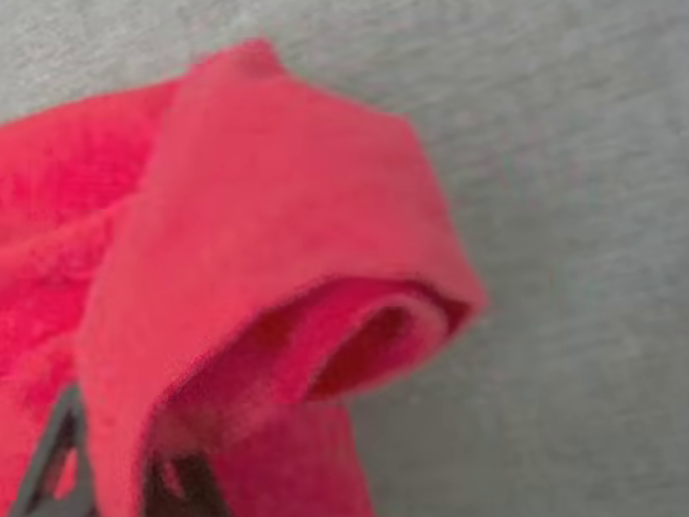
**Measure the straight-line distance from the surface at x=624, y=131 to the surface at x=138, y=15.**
~4 inches

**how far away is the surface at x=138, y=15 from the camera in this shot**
~7 inches

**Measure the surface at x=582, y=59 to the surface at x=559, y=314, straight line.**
~2 inches

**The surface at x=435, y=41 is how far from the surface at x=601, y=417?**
~3 inches

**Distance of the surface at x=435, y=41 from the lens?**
~7 inches

